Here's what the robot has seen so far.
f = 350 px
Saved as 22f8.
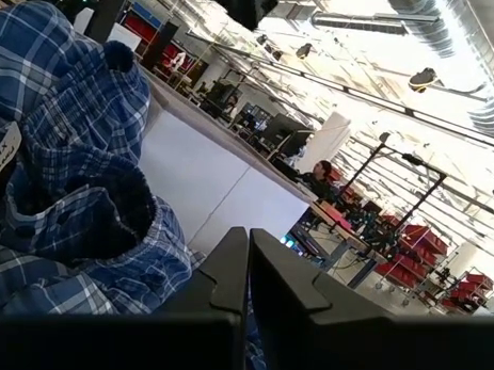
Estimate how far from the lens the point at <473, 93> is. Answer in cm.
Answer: It's 313.1 cm away.
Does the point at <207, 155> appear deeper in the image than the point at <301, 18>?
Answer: No.
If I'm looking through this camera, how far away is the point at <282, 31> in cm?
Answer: Maybe 420.0 cm.
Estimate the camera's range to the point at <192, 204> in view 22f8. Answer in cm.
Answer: The camera is 42.1 cm from the point at <192, 204> in view 22f8.
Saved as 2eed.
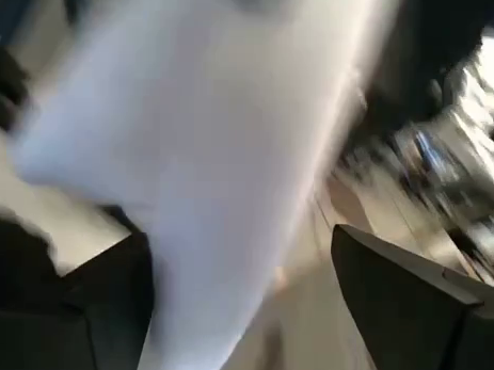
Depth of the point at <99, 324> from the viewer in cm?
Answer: I'd say 6.3 cm.
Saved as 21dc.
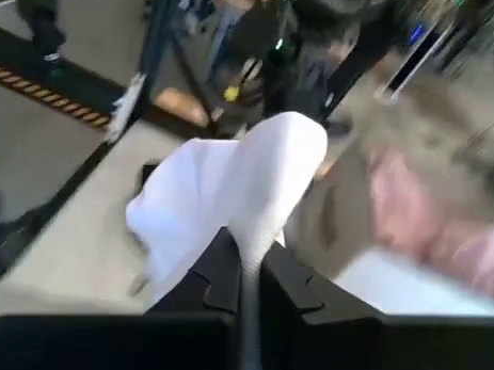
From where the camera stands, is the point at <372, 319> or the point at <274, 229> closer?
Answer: The point at <372, 319>, by the look of it.
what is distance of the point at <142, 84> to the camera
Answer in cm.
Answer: Roughly 70.6 cm.
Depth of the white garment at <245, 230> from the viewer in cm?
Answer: It's 9.9 cm away.
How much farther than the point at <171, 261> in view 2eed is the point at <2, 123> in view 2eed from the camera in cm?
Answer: About 30.8 cm further away.
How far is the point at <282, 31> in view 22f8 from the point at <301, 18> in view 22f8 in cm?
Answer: Close to 25.6 cm.
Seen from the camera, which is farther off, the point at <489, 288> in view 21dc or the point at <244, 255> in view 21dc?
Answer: That would be the point at <489, 288> in view 21dc.
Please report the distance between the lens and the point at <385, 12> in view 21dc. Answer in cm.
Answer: The depth is 58.9 cm.
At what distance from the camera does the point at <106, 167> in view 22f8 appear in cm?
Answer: Depth: 20.9 cm.
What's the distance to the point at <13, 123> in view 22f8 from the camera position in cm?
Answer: 20.7 cm from the camera.
